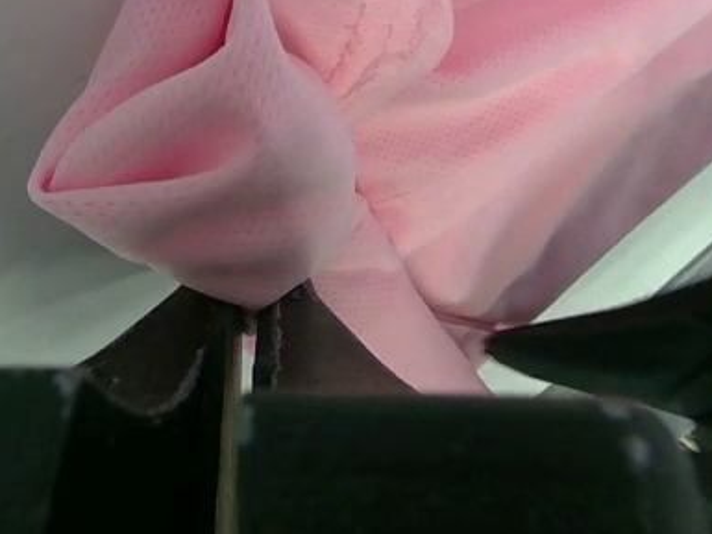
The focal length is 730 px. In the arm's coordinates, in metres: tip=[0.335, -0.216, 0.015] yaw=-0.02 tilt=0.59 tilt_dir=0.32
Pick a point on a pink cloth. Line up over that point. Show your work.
Pink cloth: at (311, 65)
Going straight down, the gripper lands at: (246, 229)
Offset right in the picture ≈ 0.005 m
Offset up in the picture ≈ 0.048 m
Picture right, in the arm's axes = (cos(yaw), sin(yaw)) = (cos(-0.02), sin(-0.02)) = (1.000, -0.020)
Picture up, in the arm's axes = (-sin(yaw), cos(yaw)) = (0.020, 1.000)
Move = offset right * picture right + offset up * picture up = 0.005 * (1.000, -0.020) + 0.048 * (0.020, 1.000) = (0.006, 0.048) m
Goal = tip + move = (0.335, -0.216) + (0.006, 0.048) = (0.341, -0.168) m
Length of the move = sqrt(0.006^2 + 0.048^2) = 0.048 m
Lined up already (within 0.02 m)? 0.048 >= 0.02, so no
